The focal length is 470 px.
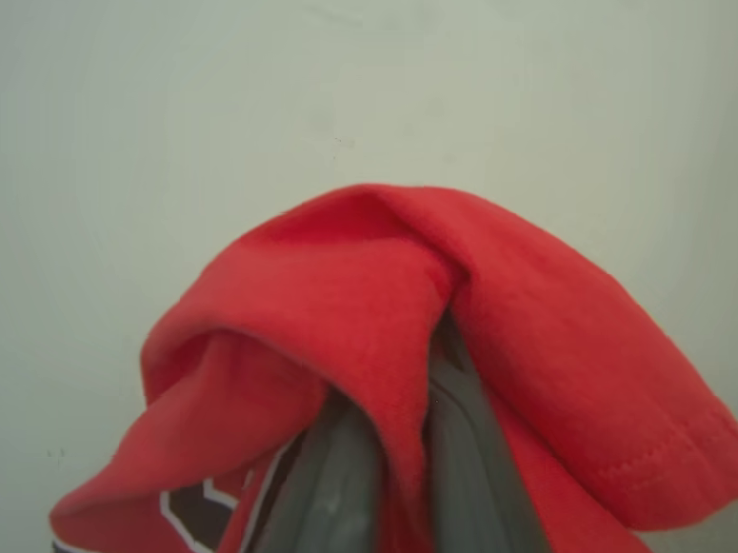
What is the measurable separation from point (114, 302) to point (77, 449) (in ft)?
0.547

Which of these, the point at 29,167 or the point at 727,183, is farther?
the point at 727,183

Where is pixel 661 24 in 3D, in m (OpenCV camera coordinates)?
(0.320, -0.279, 0.466)

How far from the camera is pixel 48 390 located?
1.526 ft

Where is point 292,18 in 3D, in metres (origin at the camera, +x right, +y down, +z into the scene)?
(-0.065, -0.224, 0.410)

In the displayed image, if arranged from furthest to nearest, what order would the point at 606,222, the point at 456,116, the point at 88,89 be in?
1. the point at 606,222
2. the point at 456,116
3. the point at 88,89

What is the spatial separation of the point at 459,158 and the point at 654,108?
251 millimetres

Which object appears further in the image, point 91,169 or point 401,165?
point 401,165

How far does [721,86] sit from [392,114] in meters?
0.413

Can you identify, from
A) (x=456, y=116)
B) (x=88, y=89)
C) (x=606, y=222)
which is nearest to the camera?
(x=88, y=89)

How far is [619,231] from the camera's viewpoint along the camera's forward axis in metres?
0.547

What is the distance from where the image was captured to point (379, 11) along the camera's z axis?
0.420 m

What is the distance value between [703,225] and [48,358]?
778 mm

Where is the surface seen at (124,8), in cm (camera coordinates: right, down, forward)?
(-19.2, -21.2, 38.3)

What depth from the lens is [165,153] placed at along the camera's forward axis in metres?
0.425

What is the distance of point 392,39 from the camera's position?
0.431 meters

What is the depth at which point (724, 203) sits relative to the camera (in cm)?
57.0

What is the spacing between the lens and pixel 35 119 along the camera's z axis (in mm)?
395

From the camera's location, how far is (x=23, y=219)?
1.365 ft

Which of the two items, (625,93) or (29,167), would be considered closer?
(29,167)

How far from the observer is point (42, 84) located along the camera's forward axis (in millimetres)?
389

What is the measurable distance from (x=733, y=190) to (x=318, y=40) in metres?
0.568

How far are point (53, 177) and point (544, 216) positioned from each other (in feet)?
1.576
